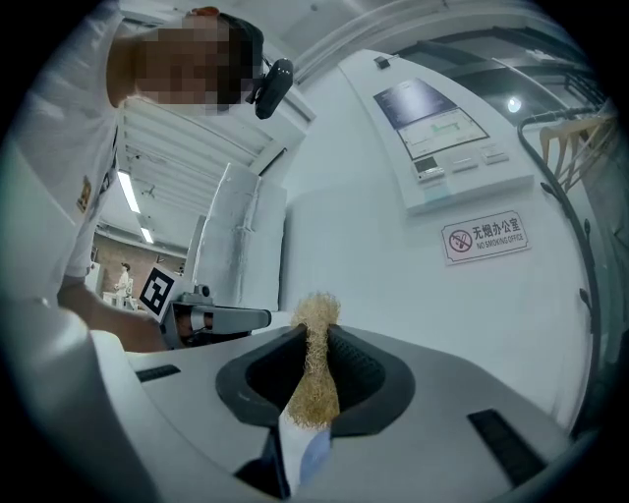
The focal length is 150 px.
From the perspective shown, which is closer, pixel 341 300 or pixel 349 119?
pixel 341 300

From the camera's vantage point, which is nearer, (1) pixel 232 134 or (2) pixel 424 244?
(2) pixel 424 244

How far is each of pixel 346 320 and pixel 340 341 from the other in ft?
1.416

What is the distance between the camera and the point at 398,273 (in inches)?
16.09

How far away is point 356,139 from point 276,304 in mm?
931

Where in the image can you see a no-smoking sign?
(484,240)

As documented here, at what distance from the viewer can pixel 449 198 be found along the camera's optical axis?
1.062 feet

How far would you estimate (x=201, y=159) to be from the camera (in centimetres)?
143.0

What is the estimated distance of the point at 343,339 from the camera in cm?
8.2

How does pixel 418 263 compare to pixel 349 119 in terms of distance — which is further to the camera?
pixel 349 119

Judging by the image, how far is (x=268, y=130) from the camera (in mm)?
1020

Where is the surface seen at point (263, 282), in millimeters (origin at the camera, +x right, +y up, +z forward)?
(-226, -130, 605)

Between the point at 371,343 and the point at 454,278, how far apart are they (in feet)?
1.311

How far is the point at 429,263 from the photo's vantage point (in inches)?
14.02

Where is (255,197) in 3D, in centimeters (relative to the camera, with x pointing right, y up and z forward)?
(-30.2, 26.3, 66.9)

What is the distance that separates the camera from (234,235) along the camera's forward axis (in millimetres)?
560

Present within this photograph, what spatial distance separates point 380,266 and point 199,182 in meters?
2.609

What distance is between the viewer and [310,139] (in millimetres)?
1019
